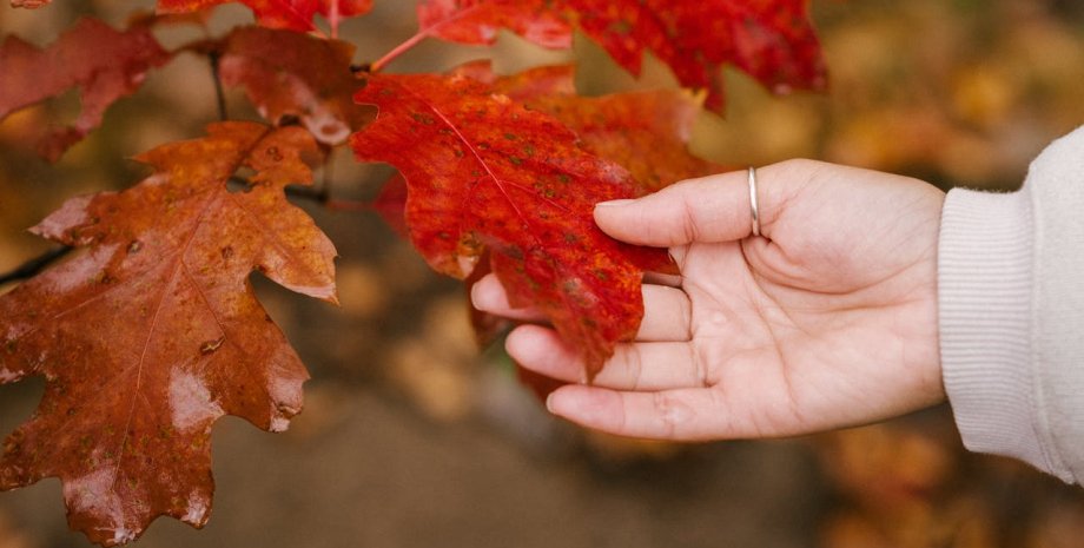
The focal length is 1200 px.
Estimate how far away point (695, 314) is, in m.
0.413
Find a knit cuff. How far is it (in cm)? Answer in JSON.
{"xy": [990, 321], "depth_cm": 38.1}
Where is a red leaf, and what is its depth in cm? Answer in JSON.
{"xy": [509, 202], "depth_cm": 33.5}
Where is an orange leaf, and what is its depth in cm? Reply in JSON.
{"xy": [614, 123], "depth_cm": 38.1}
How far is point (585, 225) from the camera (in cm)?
34.3
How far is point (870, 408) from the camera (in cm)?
40.3
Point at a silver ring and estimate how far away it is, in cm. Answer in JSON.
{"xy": [753, 202], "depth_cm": 38.3}
